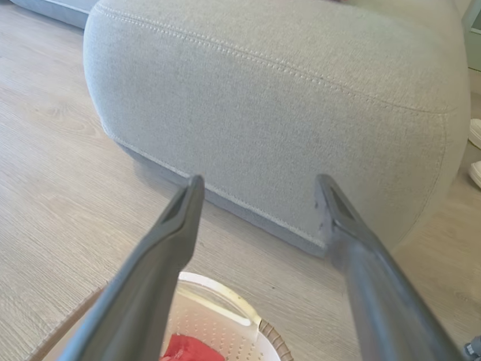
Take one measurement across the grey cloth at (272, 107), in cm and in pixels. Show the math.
Actual size ≈ 53.7 cm
Edges: (97, 109), (469, 105)
Apparent size = sqrt((469 - 97)^2 + (109 - 105)^2) = 372 px
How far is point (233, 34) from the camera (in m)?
0.332
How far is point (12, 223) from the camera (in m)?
0.474
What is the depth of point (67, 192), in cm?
53.9
